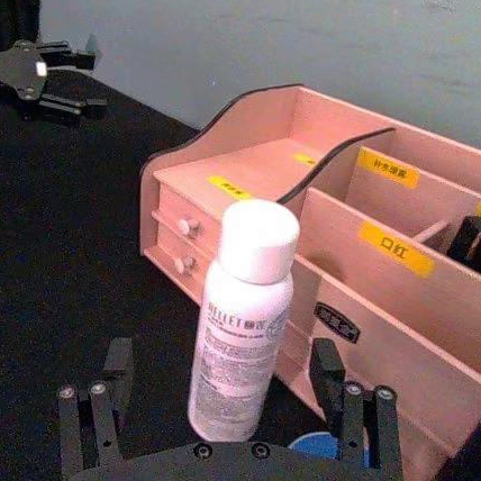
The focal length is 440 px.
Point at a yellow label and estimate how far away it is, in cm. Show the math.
Pixel: (398, 250)
Opposite edges: (361, 227), (432, 270)
Span in pixels = sqrt((432 - 361)^2 + (270 - 227)^2) = 83 px
Real span: about 5.0 cm
Depth = focal length * real span / span in pixels = 440 * 5.0 / 83 = 26.5 cm
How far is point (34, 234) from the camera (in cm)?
41.3
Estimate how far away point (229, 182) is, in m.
0.362
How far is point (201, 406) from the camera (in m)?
0.248
